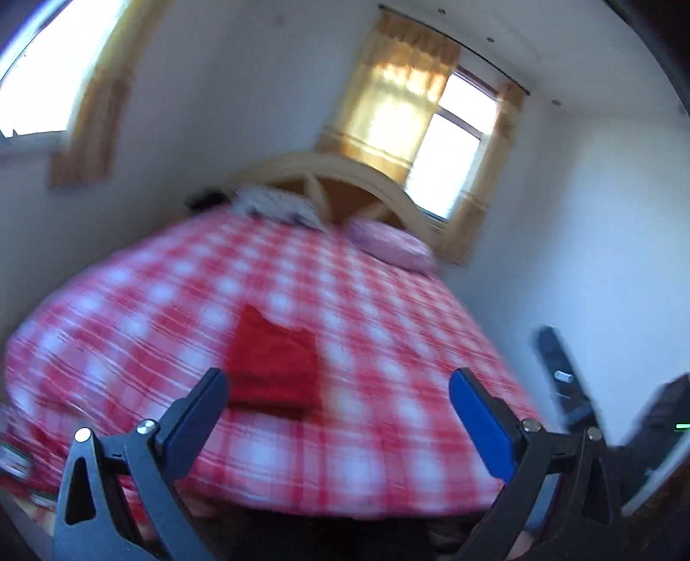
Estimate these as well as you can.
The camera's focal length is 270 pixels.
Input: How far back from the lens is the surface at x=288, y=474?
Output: 0.33 metres
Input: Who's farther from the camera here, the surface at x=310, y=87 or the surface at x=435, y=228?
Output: The surface at x=435, y=228
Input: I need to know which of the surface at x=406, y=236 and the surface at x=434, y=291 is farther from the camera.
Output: The surface at x=406, y=236
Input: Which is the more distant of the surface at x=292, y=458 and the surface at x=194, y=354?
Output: The surface at x=194, y=354
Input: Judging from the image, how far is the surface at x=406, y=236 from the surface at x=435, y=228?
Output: 0.46 metres
